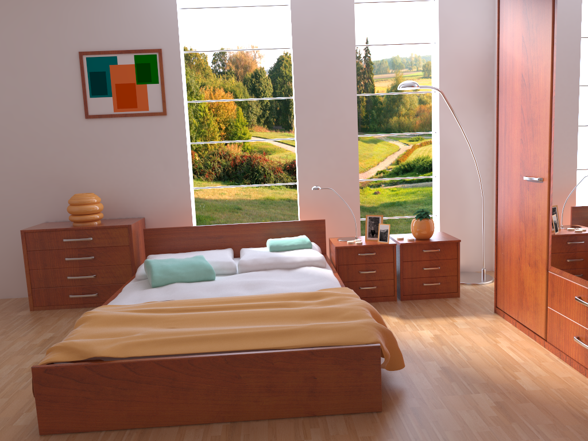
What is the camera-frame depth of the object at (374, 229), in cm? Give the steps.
Opposite edges: (374, 214), (373, 240)
Physical size across the line of sight ≈ 19.2 cm
Apparent size = √((374 − 373)² + (240 − 214)²) = 26 px
Focal length ≈ 510 px
Distance = focal length × physical size ÷ apparent size = 510 × 19.2 ÷ 26 = 376.6 cm
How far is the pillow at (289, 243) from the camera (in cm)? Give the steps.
Opposite edges: (266, 246), (311, 242)
Physical size across the line of sight ≈ 33.5 cm
Apparent size = √((311 − 266)² + (246 − 242)²) = 45 px
Distance = focal length × physical size ÷ apparent size = 510 × 33.5 ÷ 45 = 379.7 cm
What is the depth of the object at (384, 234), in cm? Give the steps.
Opposite edges: (384, 224), (383, 242)
Physical size across the line of sight ≈ 13.5 cm
Apparent size = √((384 − 383)² + (242 − 224)²) = 18 px
Distance = focal length × physical size ÷ apparent size = 510 × 13.5 ÷ 18 = 382.5 cm
